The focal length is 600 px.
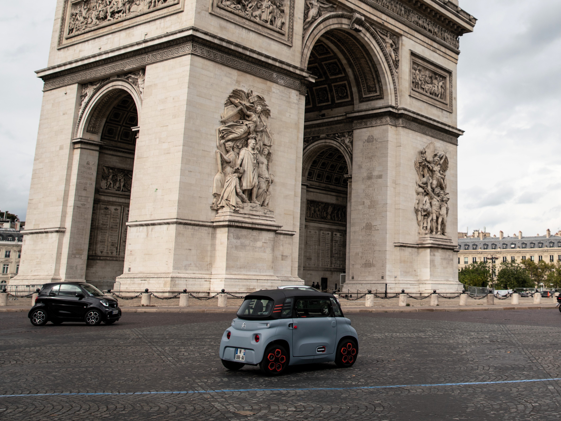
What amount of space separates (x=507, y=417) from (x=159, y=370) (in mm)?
5219

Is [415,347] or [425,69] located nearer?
[415,347]

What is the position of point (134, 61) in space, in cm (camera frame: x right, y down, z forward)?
(-654, -666, 2706)

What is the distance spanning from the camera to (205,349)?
1197 centimetres

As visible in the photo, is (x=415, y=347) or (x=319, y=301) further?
(x=415, y=347)

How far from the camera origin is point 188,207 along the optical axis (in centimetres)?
2455

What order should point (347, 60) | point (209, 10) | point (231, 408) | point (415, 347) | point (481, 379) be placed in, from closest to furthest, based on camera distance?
point (231, 408) < point (481, 379) < point (415, 347) < point (209, 10) < point (347, 60)

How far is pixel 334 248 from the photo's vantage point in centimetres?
3988

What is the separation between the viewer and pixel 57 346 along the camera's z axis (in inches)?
483

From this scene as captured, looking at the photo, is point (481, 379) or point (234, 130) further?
point (234, 130)

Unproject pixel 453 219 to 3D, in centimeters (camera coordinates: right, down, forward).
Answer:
(1090, 58, 3791)

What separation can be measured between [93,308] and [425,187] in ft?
76.6

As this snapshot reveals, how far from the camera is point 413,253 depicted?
34.5 m

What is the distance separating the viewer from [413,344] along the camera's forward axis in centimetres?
1340

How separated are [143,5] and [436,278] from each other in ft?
70.6

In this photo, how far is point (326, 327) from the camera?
32.4 feet

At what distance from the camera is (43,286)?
18.1m

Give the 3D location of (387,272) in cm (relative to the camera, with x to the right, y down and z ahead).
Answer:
(584, 335, 3283)

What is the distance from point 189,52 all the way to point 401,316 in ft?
44.6

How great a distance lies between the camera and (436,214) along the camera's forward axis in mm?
35639

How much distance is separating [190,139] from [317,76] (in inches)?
579

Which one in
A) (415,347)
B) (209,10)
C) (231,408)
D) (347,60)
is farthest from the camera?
(347,60)

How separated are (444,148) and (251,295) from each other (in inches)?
1196
